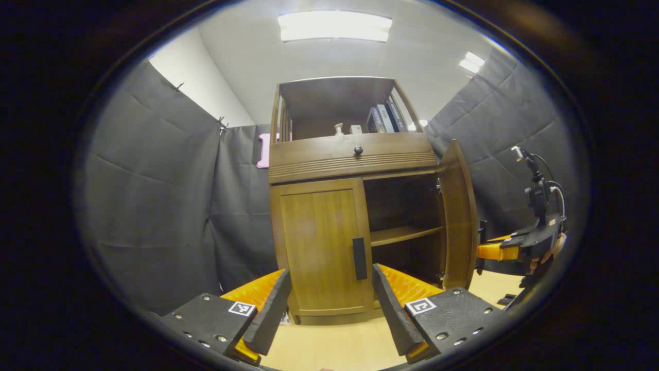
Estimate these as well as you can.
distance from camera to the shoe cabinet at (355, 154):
52.9 cm
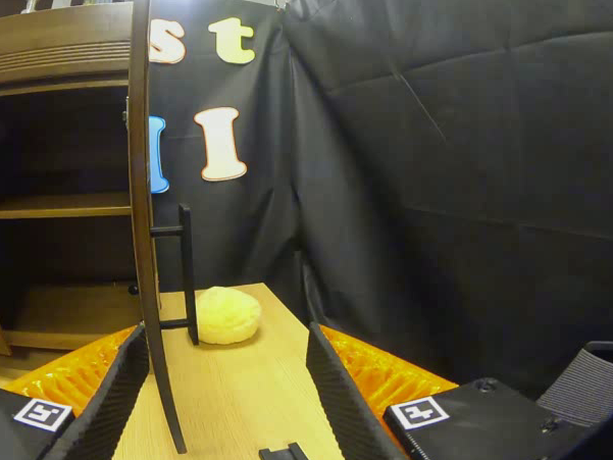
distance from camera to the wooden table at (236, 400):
49.3 cm
